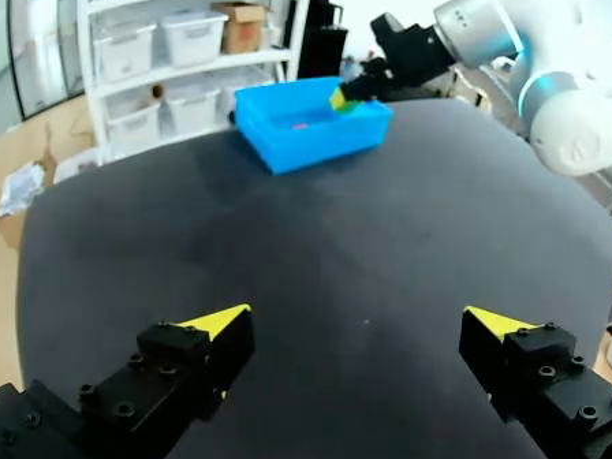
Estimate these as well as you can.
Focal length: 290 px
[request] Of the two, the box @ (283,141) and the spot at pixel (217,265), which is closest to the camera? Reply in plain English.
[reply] It's the spot at pixel (217,265).
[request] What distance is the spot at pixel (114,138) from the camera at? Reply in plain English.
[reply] It's about 48.5 inches away.
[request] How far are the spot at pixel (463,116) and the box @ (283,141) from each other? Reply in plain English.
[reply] Roughly 23.4 inches.
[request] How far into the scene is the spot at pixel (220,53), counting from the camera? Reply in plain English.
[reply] It's 49.4 inches away.
